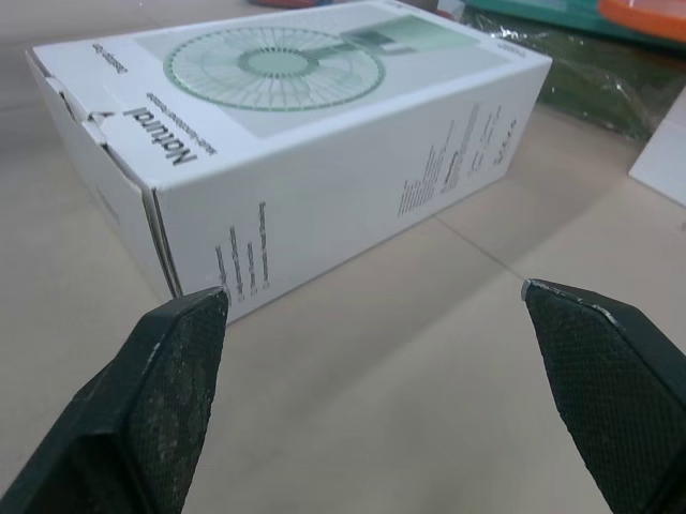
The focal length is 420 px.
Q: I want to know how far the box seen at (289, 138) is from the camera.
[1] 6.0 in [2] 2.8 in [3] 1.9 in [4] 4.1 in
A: 1
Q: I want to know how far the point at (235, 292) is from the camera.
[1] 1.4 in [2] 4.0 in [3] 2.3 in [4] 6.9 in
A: 4
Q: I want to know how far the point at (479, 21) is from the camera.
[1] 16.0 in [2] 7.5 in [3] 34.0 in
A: 1
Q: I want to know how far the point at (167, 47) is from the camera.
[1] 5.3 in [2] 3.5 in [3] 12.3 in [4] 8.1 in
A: 4
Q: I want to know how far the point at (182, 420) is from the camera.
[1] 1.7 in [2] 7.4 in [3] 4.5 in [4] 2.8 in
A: 4
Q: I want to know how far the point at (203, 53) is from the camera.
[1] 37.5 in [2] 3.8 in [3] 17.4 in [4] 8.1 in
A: 4
